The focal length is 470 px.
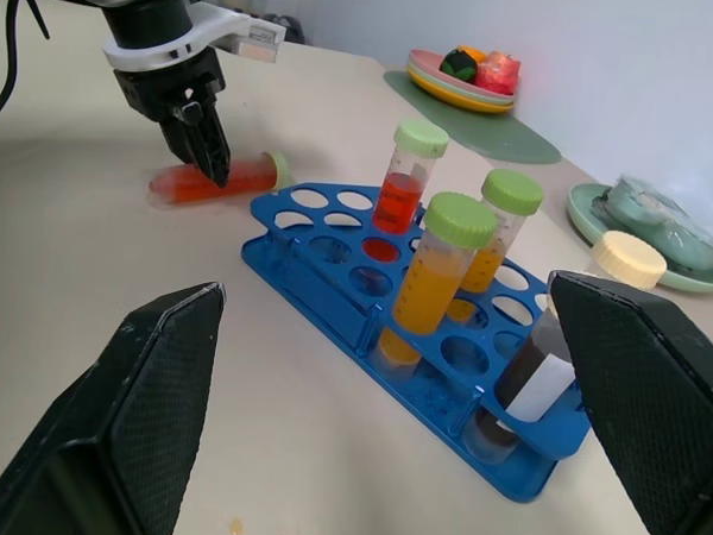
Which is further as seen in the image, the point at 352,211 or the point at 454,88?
the point at 454,88

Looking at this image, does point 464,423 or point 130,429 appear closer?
point 130,429

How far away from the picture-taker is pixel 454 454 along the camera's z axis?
263 millimetres

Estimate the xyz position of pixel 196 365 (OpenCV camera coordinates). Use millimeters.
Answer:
(-28, 17, 82)

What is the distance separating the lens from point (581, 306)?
8.7 centimetres

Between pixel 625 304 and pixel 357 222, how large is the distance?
298 millimetres

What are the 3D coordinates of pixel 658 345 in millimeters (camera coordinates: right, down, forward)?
(44, 11, 69)

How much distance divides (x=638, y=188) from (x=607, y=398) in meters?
0.52

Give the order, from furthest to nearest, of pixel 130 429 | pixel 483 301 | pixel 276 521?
pixel 483 301 > pixel 276 521 > pixel 130 429

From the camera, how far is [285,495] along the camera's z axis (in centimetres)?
21.8

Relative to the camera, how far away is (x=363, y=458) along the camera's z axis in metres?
0.24

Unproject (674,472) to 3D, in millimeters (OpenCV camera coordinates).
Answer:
(44, 28, 66)

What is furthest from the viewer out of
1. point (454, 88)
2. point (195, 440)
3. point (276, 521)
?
point (454, 88)

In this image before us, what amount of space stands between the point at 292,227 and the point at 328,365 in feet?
0.33

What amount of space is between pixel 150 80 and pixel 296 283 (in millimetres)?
158

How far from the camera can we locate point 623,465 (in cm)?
7.6

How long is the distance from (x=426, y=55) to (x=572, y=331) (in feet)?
2.71

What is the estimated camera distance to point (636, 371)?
7.3 cm

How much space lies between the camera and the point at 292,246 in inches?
11.71

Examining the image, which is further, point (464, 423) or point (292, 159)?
point (292, 159)

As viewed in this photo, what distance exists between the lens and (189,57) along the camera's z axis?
11.34 inches

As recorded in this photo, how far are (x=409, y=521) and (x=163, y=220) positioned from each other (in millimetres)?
257

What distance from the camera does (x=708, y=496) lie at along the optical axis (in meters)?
0.06
